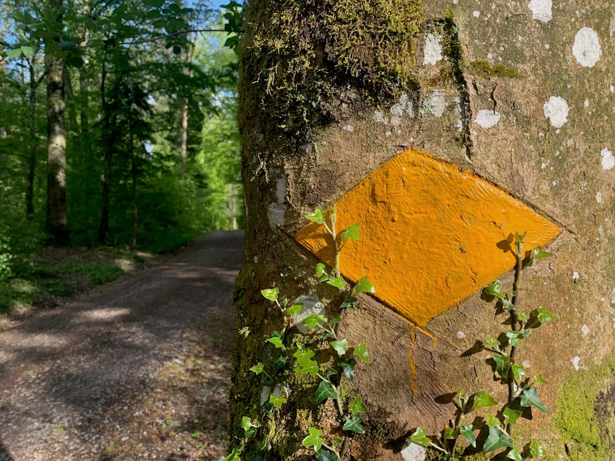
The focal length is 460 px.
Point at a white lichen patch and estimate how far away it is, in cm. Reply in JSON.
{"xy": [587, 47], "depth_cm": 35.6}
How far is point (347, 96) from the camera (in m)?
0.364
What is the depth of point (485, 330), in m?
0.348
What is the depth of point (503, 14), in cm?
34.5
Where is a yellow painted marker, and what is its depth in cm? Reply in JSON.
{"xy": [427, 234], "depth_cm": 34.6}
